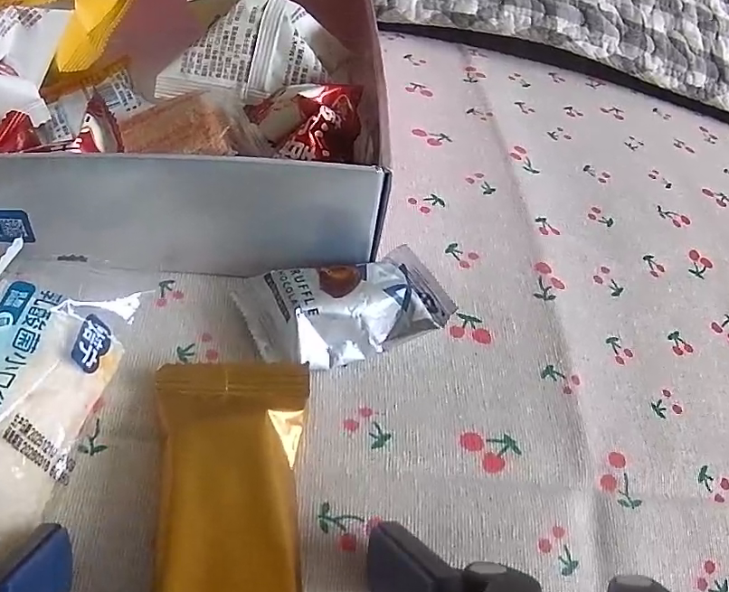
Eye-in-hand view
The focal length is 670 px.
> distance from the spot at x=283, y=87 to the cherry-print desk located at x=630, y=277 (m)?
0.152 meters
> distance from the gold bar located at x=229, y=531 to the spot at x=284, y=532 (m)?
0.012 meters
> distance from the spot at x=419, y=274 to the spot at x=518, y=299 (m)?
0.042 meters
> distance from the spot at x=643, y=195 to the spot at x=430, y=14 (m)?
0.154 meters
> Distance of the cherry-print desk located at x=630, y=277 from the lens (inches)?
9.8 inches
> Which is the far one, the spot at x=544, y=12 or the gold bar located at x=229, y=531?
the spot at x=544, y=12
